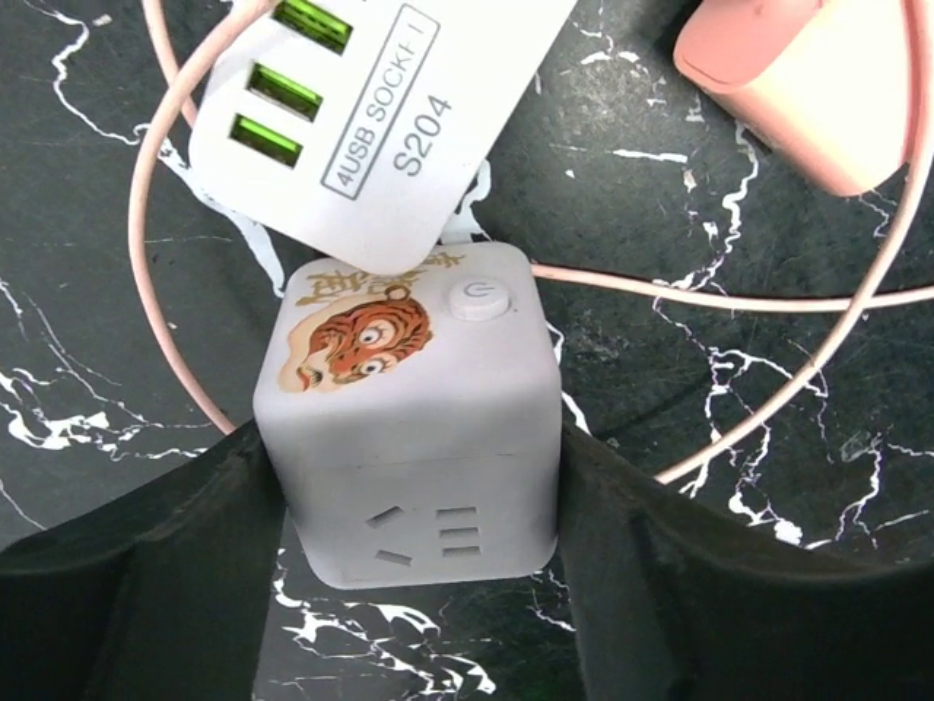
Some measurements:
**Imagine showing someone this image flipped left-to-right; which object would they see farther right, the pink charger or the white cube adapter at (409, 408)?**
The white cube adapter.

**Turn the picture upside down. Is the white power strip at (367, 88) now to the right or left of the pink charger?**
Right.

